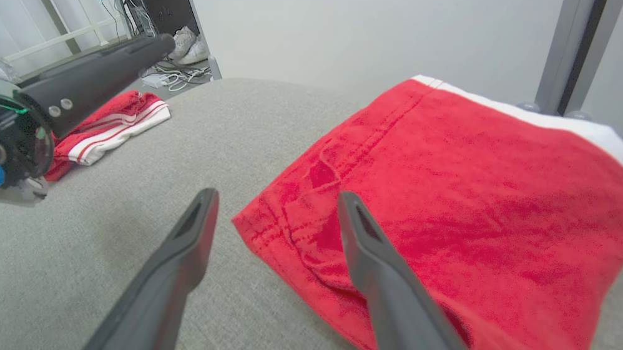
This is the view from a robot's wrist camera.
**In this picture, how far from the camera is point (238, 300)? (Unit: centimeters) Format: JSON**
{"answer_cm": 17.6}

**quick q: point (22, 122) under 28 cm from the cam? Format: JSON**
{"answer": true}

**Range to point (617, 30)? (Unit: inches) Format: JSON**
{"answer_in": 16.8}

